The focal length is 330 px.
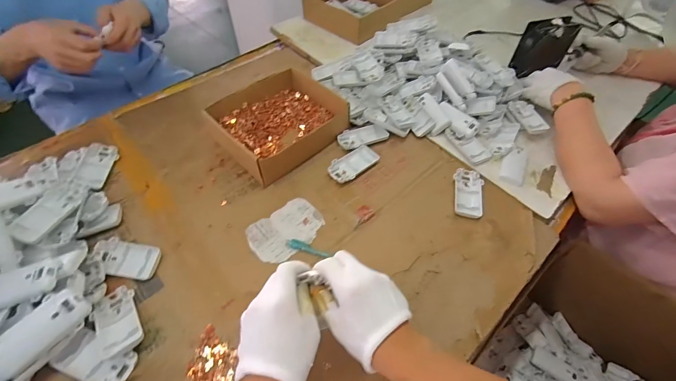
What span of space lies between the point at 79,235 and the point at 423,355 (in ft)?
1.637

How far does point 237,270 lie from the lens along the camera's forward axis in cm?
48.6

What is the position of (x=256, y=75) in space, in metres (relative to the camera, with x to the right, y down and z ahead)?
(-0.192, -0.271, 0.782)

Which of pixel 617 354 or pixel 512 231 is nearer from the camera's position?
pixel 512 231

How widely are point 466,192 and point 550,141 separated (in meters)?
0.217

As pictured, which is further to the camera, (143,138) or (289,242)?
(143,138)

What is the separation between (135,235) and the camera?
1.659 feet

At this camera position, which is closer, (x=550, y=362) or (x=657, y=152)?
(x=657, y=152)

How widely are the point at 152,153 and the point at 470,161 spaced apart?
58.5cm

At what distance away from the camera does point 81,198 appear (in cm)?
50.3

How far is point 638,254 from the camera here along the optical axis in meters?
0.622

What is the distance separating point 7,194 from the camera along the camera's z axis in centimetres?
46.6

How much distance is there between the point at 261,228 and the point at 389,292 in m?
0.261

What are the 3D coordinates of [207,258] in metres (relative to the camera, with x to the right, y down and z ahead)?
(-0.191, 0.100, 0.492)

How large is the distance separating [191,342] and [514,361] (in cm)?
63.9

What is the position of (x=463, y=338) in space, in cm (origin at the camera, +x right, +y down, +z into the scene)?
(16.7, 19.7, 43.8)

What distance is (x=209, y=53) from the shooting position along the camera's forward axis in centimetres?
224.7

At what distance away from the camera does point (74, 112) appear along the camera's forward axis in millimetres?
788

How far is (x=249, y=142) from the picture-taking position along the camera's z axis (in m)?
0.605

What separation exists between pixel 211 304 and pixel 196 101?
1.453ft

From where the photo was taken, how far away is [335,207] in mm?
554

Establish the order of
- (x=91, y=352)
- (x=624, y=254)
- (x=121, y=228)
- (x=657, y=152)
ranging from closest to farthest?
(x=91, y=352)
(x=121, y=228)
(x=657, y=152)
(x=624, y=254)

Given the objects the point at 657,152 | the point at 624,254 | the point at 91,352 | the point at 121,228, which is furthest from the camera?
the point at 624,254
